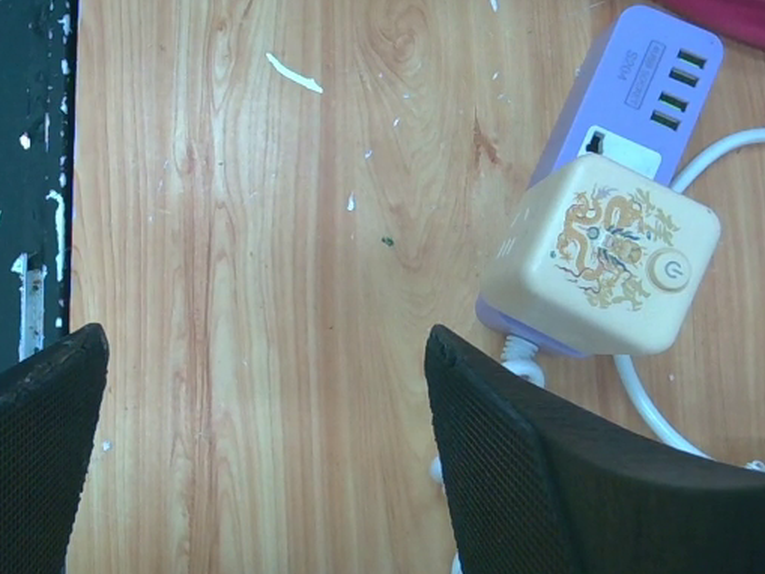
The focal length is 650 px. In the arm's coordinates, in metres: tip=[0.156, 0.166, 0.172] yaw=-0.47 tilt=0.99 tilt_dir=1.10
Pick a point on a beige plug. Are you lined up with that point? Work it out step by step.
Beige plug: pixel (594, 272)
Spot straight below the gripper: (278, 338)
Error right in the picture ~ 0.109 m
Error up in the picture ~ 0.023 m
Picture right, in the arm's axes = (cos(yaw), sin(yaw)) = (cos(-0.47), sin(-0.47)) = (0.892, -0.453)
Picture up, in the arm's axes = (-sin(yaw), cos(yaw)) = (0.453, 0.892)
Move = error right * picture right + error up * picture up = 0.109 * (0.892, -0.453) + 0.023 * (0.453, 0.892) = (0.108, -0.029) m
Goal = tip + move = (0.156, 0.166) + (0.108, -0.029) = (0.264, 0.137) m
Distance to move = sqrt(0.108**2 + (-0.029)**2) = 0.112 m
Lined up (within 0.02 m)? 0.112 >= 0.02, so no
